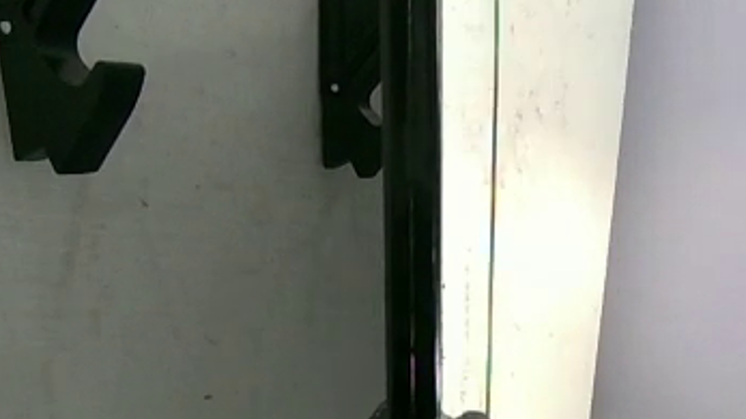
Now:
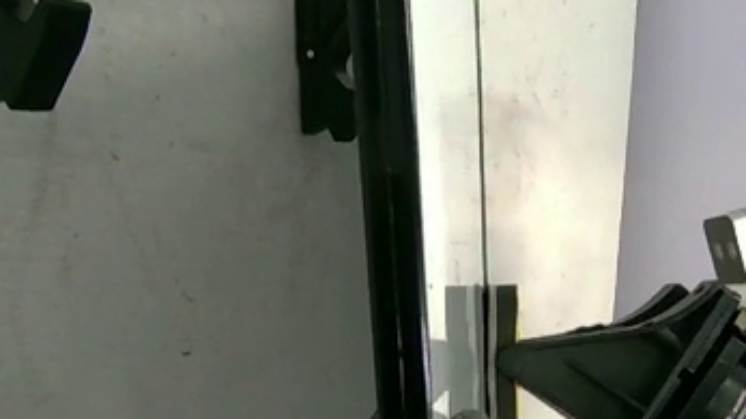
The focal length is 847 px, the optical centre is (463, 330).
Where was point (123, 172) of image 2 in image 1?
[152, 219]
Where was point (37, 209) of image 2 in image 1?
[69, 263]
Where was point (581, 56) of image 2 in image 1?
[580, 67]
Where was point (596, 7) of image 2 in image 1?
[596, 17]
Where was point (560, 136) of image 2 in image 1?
[558, 149]
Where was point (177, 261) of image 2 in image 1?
[201, 304]
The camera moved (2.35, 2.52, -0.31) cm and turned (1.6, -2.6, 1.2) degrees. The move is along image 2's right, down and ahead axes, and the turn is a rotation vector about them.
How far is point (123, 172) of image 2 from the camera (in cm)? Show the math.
Match in image 1: (152, 219)
Lens distortion: small
With the camera's turn undone = (152, 219) rotated by (-1.6, 2.6, -1.2) degrees = (194, 251)
Shift in y = 251 - 172 = 79 px
Pixels from centre = 251 - 330 = -79 px
Depth = (focal length × move down - pixels from centre × move ahead) / shift = (847 × 2.52 - (-79) × (-0.31)) / 79 = (2134.44 - 24.49) / 79 = 2109.95 / 79 = 26.7 cm
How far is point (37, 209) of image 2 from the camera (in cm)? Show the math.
Match in image 1: (69, 263)
Lens distortion: small
With the camera's turn undone = (69, 263) rotated by (-1.6, 2.6, -1.2) degrees = (114, 296)
Shift in y = 296 - 209 = 87 px
Pixels from centre = 296 - 330 = -34 px
Depth = (focal length × move down - pixels from centre × move ahead) / shift = (847 × 2.52 - (-34) × (-0.31)) / 87 = (2134.44 - 10.54) / 87 = 2123.9 / 87 = 24.4 cm
